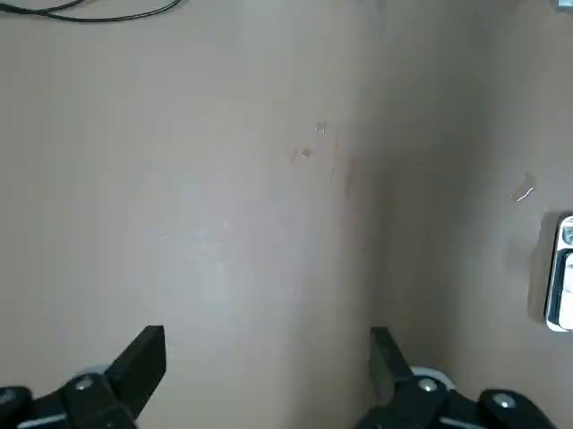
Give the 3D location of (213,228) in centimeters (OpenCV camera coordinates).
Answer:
(-13.2, 1.6, 61.8)

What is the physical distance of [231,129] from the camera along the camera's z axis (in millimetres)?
595

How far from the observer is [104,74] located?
23.16 inches

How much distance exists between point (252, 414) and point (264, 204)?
1.326 feet

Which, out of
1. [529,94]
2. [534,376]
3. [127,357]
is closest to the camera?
[127,357]

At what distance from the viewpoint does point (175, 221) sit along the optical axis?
618 mm

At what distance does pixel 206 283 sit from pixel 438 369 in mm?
455

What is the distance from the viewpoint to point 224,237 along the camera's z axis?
0.619 metres

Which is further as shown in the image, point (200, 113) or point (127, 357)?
point (200, 113)

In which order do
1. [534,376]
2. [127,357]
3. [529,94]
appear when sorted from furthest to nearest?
[534,376] > [529,94] > [127,357]

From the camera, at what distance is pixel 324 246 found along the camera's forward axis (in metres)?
0.616

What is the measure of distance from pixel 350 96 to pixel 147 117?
13.74 inches

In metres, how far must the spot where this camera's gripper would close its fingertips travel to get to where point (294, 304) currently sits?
0.486

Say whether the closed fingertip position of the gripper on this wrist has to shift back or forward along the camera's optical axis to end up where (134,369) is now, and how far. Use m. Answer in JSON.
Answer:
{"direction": "back", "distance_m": 0.042}

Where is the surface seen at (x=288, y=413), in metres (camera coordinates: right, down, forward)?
(0.001, 0.370, 0.658)

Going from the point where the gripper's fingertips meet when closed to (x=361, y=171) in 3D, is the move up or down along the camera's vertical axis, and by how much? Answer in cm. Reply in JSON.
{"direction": "up", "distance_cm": 13.4}

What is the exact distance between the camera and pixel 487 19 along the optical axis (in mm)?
560

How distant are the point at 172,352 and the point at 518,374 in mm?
643

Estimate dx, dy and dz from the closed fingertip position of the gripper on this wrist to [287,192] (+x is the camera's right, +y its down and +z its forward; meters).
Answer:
(0.008, -0.097, 0.450)

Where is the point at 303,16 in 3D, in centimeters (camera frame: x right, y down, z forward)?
(2.5, -33.5, 56.8)

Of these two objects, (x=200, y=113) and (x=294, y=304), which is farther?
(x=294, y=304)

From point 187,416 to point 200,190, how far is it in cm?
43.8

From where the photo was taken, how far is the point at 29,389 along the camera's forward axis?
0.665 meters

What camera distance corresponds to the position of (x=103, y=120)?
1.962ft

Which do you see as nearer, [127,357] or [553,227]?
[127,357]

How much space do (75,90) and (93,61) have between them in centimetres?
5.9

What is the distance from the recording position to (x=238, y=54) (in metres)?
0.578
